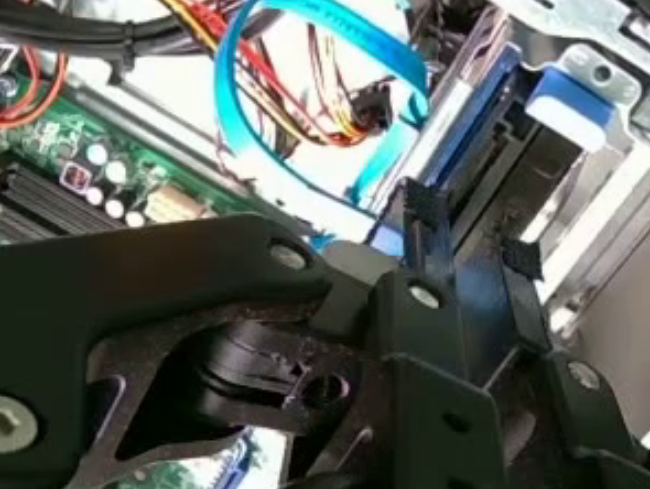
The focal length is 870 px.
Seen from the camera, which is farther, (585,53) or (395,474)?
(585,53)

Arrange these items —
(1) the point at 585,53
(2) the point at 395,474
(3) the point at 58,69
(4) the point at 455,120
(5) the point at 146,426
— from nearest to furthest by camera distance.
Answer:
(2) the point at 395,474, (5) the point at 146,426, (1) the point at 585,53, (4) the point at 455,120, (3) the point at 58,69

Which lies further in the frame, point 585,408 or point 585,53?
point 585,53

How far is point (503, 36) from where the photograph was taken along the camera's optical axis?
194 mm

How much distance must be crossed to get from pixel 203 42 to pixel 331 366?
18.0cm

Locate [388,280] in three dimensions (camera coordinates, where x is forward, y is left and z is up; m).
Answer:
(0.121, -0.009, -0.005)

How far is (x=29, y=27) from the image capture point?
27.7cm

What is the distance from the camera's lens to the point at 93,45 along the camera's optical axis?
29.1 centimetres

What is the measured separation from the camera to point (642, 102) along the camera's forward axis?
17.5 centimetres

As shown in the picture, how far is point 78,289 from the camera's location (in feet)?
0.292

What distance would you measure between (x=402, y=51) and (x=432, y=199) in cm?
8.6

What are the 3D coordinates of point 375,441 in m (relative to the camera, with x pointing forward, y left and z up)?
(0.092, -0.005, -0.021)

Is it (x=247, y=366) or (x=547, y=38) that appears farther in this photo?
(x=547, y=38)

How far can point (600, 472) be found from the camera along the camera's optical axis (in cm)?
9.5

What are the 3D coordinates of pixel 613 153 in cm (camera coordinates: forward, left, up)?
(18.4, -6.2, 2.0)

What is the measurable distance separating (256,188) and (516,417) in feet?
0.823

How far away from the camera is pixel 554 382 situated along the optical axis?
12.0 centimetres

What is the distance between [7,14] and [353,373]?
20.3 cm

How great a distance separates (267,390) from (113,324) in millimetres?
30

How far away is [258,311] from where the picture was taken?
0.350ft

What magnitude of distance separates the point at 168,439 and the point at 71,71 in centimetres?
28.2

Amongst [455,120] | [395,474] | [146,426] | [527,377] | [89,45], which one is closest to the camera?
[395,474]

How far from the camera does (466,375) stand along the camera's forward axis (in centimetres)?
10.7
